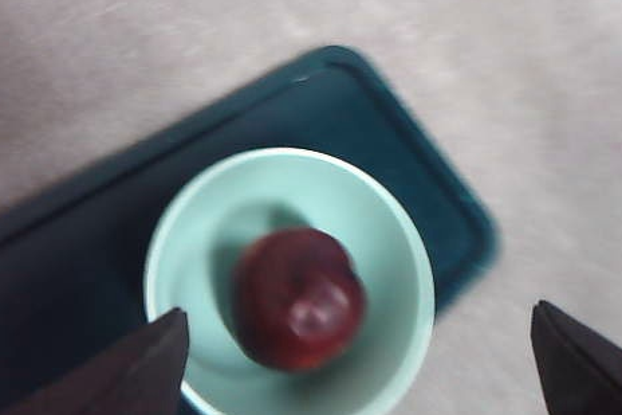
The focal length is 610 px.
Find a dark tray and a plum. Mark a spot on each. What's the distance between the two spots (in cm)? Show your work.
Dark tray: at (4, 297), depth ≈ 26.5 cm
Plum: at (300, 300), depth ≈ 25.5 cm
Difference across the image ≈ 12.9 cm
Depth difference = 26.5 - 25.5 = 1.0 cm
Distance = sqrt(difference across the image^2 + depth difference^2) = sqrt(12.9^2 + 1.0^2) = 12.9 cm
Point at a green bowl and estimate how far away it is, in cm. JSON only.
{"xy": [386, 391], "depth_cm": 25.9}
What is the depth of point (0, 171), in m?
0.285
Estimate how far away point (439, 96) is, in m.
0.393
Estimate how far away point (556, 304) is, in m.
0.369
